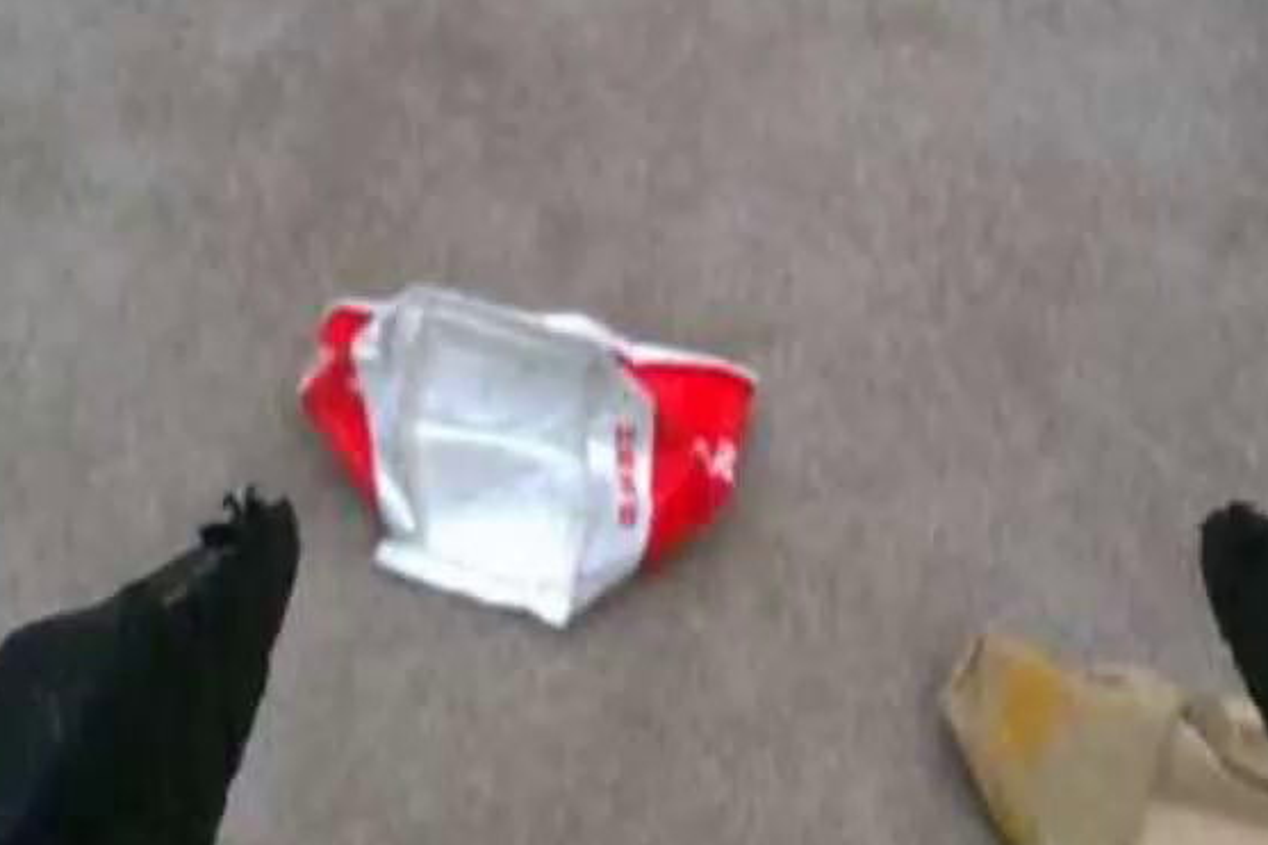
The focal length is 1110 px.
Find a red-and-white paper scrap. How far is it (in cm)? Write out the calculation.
Location: (527, 445)
Edge pixels: (301, 387), (716, 516)
Apparent size = √((716 − 301)² + (516 − 387)²) = 435 px
Actual size ≈ 14.1 cm
Distance = focal length × actual size / apparent size = 1110 × 14.1 / 435 = 36.0 cm
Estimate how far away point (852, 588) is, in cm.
39.1
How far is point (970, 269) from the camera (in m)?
0.48
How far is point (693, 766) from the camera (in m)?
0.35
